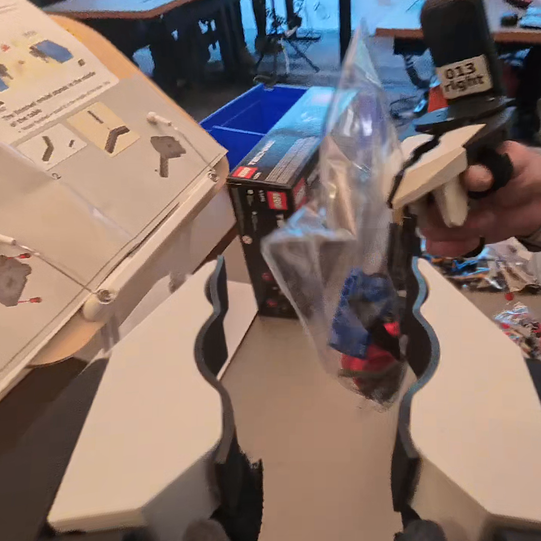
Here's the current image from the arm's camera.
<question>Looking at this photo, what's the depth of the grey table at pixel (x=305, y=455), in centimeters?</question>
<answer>39.9 centimeters or so.</answer>
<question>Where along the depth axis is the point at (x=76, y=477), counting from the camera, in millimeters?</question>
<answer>68 millimeters, roughly.</answer>
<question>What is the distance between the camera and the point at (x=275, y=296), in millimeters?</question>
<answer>About 521 millimeters.</answer>
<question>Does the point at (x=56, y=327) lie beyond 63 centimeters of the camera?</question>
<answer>No.</answer>
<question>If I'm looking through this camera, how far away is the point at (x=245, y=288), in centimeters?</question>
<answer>Roughly 59.3 centimeters.</answer>
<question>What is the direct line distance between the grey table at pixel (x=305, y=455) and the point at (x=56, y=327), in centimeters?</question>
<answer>24.7 centimeters or so.</answer>
